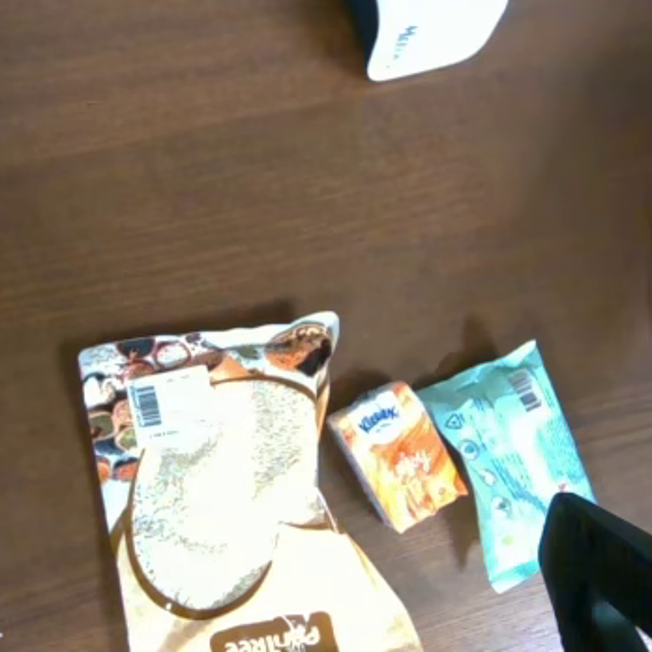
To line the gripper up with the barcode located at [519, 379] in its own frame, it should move 164 mm right and 121 mm down.
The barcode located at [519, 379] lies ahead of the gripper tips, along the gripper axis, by 238 mm.
